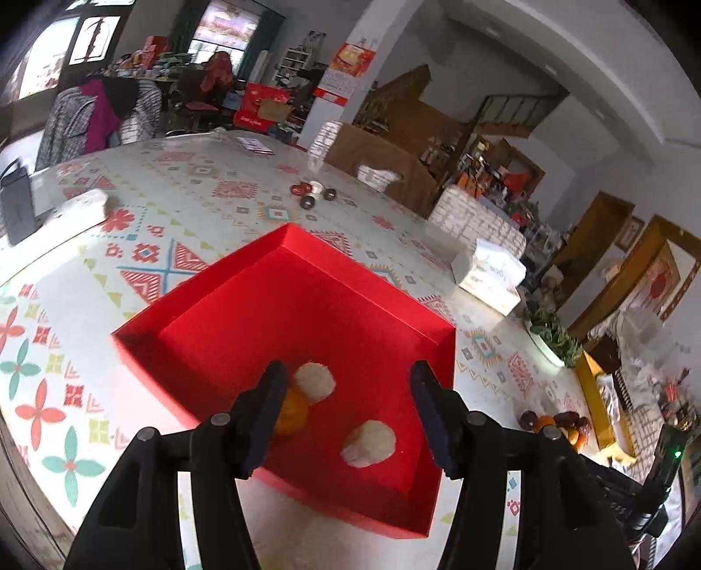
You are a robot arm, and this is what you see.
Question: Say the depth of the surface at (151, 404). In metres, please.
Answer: 0.131 metres

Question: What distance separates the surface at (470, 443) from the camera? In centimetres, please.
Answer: 6.6 centimetres

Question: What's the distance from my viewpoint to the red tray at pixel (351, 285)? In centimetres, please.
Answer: 31.3 centimetres

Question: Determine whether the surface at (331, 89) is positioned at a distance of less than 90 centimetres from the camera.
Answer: No

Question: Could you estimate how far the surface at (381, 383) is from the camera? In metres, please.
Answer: 0.232 metres

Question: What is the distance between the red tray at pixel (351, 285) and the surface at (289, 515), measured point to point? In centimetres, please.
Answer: 24.4 centimetres

